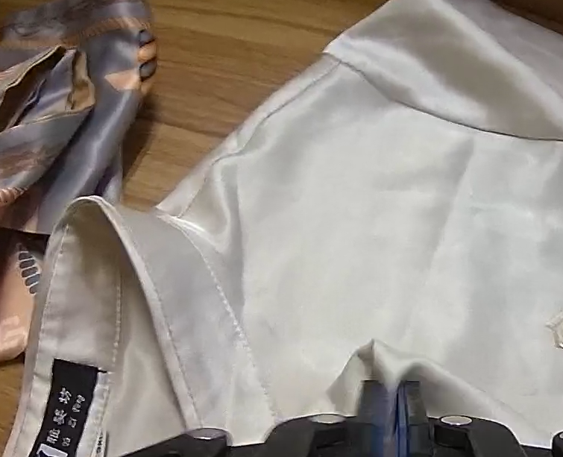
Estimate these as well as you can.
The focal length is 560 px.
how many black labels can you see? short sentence There is one black label in view.
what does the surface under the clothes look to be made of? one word Wood
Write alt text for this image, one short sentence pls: A gripper at the bottom edge pinches a fold of a shiny white garment, with a patterned cloth lying nearby.
How far does the camera sit from the spot at pixel (186,191)? About 0.243 meters
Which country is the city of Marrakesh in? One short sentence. Marrakesh is in Morocco.
